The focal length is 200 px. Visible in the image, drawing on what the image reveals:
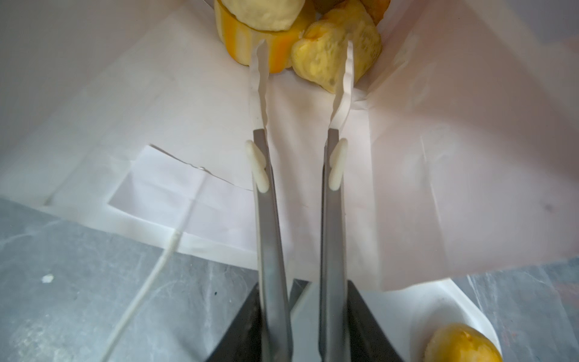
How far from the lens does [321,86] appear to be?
0.665 feet

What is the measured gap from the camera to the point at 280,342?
69 mm

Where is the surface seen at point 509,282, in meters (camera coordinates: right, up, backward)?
(0.280, -0.138, -0.275)

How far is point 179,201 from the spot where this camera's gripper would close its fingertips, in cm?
11.4

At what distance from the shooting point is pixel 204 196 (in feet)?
0.524

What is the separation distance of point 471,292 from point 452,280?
0.114ft

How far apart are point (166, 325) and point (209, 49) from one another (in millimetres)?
215

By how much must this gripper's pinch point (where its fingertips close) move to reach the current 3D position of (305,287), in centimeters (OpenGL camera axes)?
(0.3, -3.6, -7.2)

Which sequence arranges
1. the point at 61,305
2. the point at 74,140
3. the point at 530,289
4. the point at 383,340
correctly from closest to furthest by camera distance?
1. the point at 383,340
2. the point at 61,305
3. the point at 74,140
4. the point at 530,289

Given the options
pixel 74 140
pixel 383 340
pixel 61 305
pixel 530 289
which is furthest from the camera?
pixel 530 289

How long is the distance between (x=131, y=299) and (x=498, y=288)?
0.392 m

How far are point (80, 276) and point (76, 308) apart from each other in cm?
1.6

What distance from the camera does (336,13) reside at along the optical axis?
17.9 cm

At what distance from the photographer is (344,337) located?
0.072 metres

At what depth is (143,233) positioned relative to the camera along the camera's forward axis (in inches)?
5.50

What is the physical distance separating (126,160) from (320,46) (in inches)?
6.84

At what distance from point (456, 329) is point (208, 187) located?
0.797 feet

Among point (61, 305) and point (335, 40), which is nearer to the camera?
point (61, 305)

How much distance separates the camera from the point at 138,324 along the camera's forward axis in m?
0.126

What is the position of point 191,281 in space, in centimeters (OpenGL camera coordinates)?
(-7.8, -7.0, -14.2)

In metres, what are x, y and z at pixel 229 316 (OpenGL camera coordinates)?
(-0.053, -0.095, -0.145)

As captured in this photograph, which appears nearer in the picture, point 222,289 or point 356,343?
point 356,343

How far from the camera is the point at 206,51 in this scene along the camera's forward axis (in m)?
0.194

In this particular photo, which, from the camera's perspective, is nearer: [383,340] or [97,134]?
[383,340]

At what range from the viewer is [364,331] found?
0.064m

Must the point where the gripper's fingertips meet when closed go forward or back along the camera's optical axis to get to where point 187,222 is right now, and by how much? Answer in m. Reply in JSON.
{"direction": "forward", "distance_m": 0.057}

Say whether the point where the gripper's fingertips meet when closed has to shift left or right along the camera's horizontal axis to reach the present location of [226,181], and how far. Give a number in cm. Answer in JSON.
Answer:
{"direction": "left", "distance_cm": 6.2}
